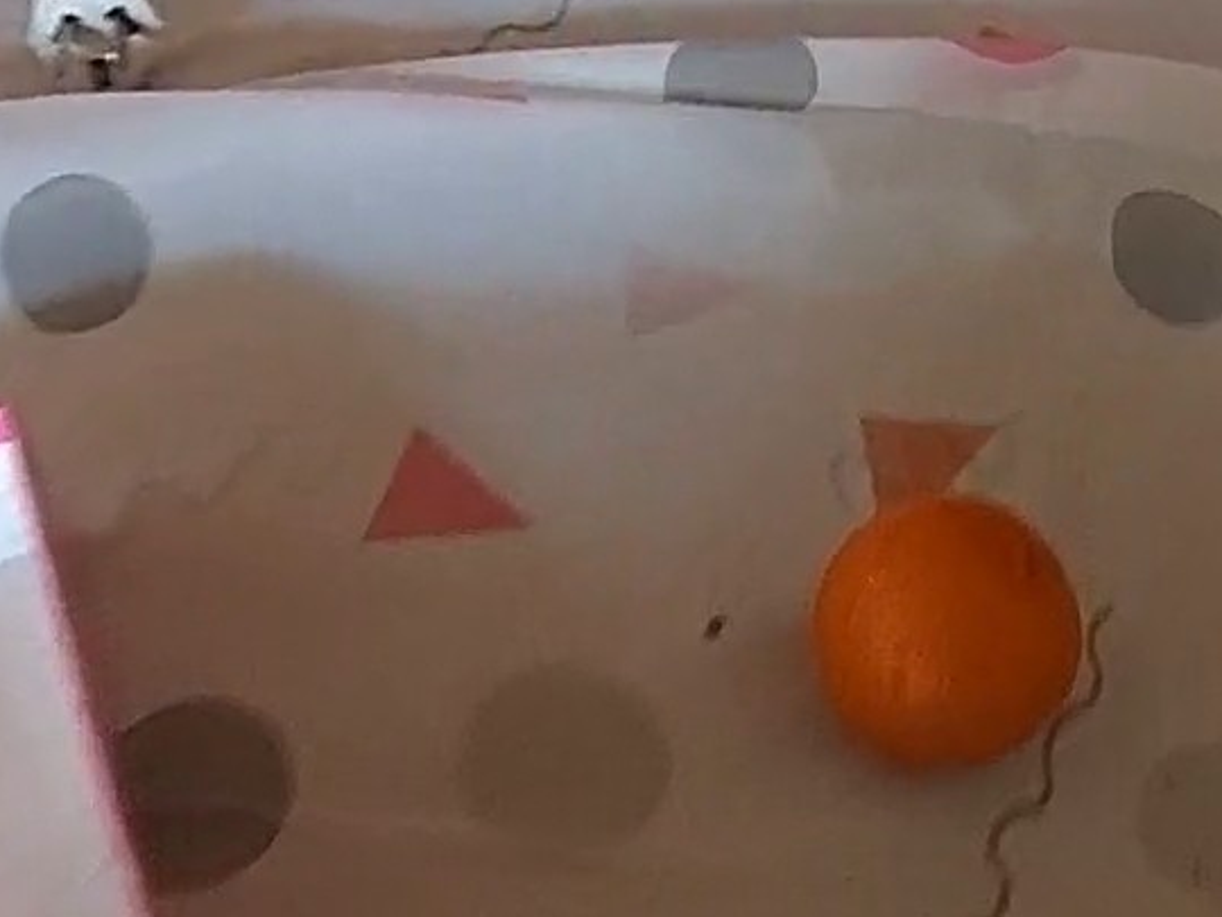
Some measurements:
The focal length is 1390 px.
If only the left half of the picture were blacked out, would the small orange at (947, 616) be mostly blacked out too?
no
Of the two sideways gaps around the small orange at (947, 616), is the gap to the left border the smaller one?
no
